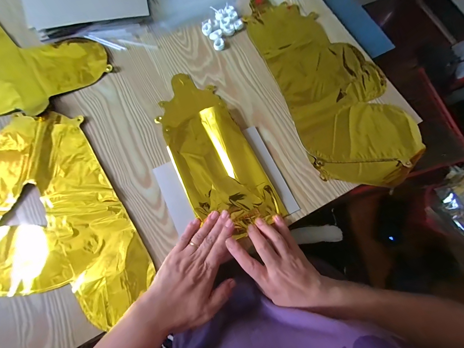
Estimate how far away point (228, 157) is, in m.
0.34
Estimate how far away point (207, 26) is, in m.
0.40
